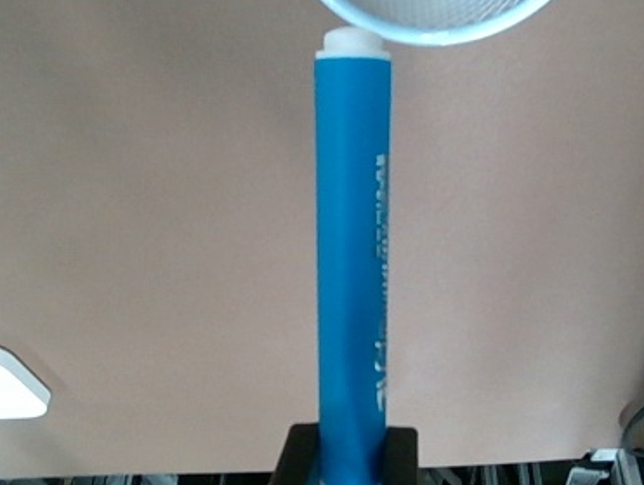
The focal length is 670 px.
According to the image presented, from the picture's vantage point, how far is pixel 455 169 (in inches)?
15.37

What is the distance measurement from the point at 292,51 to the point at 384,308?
22.1 cm

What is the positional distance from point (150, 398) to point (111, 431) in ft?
0.319

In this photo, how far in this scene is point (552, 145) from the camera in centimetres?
37.1

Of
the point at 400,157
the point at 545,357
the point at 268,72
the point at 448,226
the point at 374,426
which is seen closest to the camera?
the point at 374,426

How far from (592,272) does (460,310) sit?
104 mm

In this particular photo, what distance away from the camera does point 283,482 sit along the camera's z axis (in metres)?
0.135

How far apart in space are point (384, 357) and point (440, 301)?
0.375 meters

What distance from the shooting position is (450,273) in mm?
477

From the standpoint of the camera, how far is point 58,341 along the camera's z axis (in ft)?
1.870

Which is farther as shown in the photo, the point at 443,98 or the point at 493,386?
the point at 493,386

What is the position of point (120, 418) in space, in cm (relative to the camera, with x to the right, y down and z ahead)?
(-19.7, 17.3, 69.5)

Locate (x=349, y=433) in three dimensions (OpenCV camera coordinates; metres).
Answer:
(0.006, 0.039, 0.140)

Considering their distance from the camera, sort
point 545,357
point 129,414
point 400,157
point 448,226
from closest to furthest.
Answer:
point 400,157 → point 448,226 → point 545,357 → point 129,414

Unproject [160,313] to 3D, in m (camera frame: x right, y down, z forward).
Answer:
(-0.121, 0.054, 0.531)

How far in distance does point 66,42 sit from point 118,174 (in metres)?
0.093

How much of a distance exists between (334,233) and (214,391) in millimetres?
542

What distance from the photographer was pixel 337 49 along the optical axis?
0.122 m

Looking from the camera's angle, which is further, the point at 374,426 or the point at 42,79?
the point at 42,79

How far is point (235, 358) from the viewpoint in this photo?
0.591 m

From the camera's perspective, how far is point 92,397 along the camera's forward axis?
657 mm

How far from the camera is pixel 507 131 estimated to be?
14.32 inches

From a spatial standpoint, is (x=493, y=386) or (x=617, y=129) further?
(x=493, y=386)
